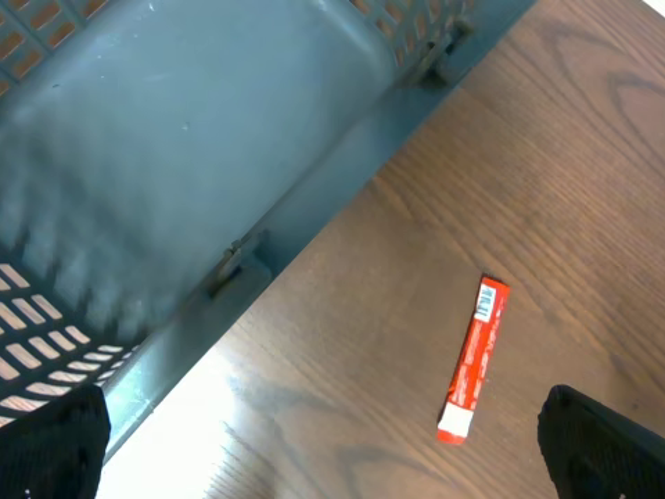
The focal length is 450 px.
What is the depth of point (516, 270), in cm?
44.2
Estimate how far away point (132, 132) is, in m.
0.411
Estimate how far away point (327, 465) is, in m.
0.410
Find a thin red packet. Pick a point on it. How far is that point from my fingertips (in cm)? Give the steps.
Where the fingertips would meet: pixel (317, 409), depth ≈ 9.5 cm
Thin red packet: pixel (467, 381), depth ≈ 42.6 cm
Ahead = object depth - fingertip depth = 42.6 - 9.5 = 33.1 cm
Right of the fingertips ≈ 13.9 cm
Down from the fingertips ≈ 9.1 cm
Straight-line distance = √(ahead² + right² + down²) = √(33.1² + 13.9² + 9.1²) = 37.0 cm
